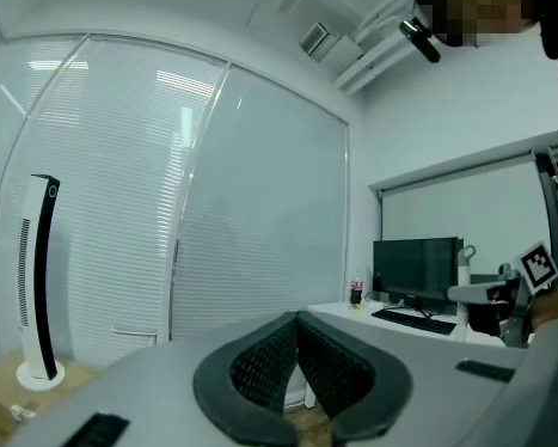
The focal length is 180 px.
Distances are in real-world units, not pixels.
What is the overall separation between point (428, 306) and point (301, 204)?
104.2cm

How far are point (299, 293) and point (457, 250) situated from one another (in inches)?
37.44

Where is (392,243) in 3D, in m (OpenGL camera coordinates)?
(0.751, -0.129, -1.053)

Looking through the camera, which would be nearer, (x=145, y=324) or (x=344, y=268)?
(x=145, y=324)

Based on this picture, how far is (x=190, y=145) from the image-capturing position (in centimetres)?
91.0

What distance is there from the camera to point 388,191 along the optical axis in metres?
1.465

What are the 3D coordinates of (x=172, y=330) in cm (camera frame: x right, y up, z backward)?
(-55.2, -53.8, -77.4)

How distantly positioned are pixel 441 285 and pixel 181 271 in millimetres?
1375

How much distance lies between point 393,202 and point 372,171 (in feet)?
1.145

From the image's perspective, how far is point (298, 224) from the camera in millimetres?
1161

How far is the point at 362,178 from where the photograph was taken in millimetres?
1498

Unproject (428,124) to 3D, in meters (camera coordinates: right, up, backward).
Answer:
(1.143, 0.789, -1.034)

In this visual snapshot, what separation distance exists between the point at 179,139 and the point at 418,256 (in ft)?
4.980

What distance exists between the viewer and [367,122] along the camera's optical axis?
162.7 centimetres

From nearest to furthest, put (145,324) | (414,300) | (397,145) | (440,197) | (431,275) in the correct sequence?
(145,324)
(431,275)
(414,300)
(440,197)
(397,145)

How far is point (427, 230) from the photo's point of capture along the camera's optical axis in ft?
3.588

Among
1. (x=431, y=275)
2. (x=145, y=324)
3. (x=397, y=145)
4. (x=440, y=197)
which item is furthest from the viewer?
(x=397, y=145)

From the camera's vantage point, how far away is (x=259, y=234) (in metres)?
1.041

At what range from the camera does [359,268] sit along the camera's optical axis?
1344 mm

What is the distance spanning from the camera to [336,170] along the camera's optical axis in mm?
1377

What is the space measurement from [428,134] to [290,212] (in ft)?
4.023

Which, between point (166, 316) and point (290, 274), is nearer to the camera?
point (166, 316)
